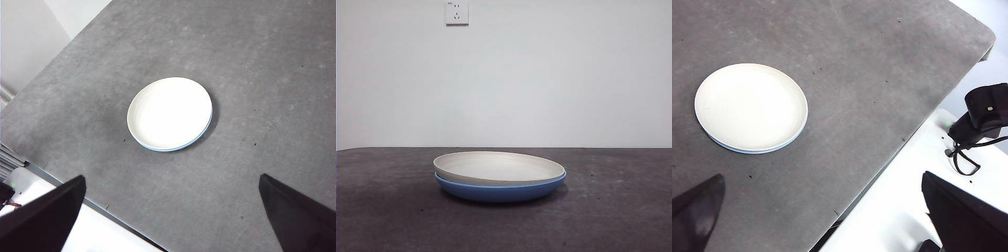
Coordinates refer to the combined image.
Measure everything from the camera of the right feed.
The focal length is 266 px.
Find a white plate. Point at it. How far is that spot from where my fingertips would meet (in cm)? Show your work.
Where the fingertips would meet: pixel (826, 180), depth ≈ 12.3 cm
White plate: pixel (750, 107), depth ≈ 52.4 cm
Forward = object depth − fingertip depth = 52.4 − 12.3 = 40.1 cm
Right of the fingertips ≈ -14.6 cm
Down from the fingertips ≈ -4.7 cm
Total distance = √(forward² + right² + down²) = √(40.1² + (-14.6)² + (-4.7)²) = 42.9 cm
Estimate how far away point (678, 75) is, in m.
0.536
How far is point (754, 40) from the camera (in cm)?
63.4
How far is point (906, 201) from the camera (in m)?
0.493
